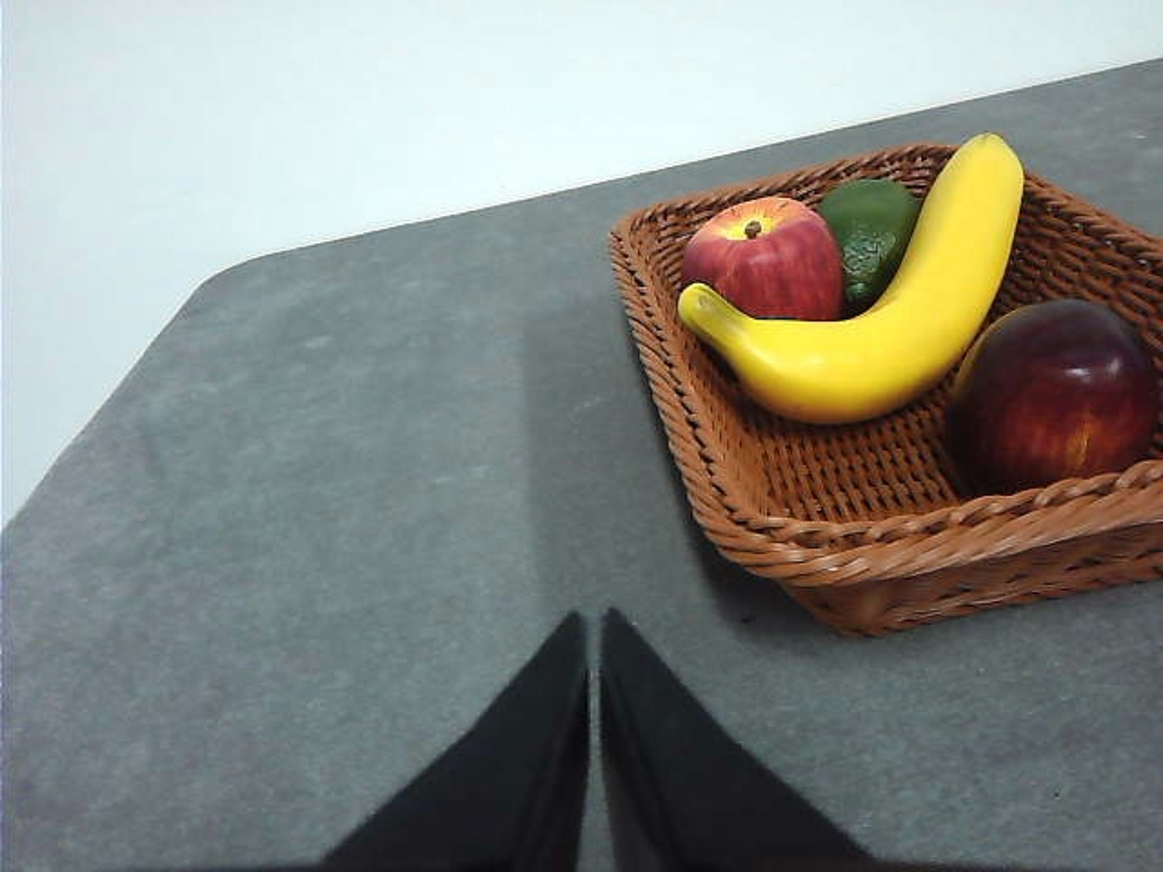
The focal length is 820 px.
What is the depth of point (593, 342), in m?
0.46
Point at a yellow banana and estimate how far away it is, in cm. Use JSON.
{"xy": [858, 367], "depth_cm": 30.6}
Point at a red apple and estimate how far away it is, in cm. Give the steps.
Position in the image: (765, 253)
Opposite edges: (684, 257), (840, 257)
Apparent span = 840 − 684 = 156 px
True span ≈ 6.5 cm
Depth = focal length × true span / apparent span = 820 × 6.5 / 156 = 34.2 cm
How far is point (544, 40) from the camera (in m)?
0.64
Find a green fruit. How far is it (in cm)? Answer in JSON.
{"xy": [869, 213], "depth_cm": 37.8}
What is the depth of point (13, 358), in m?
0.72
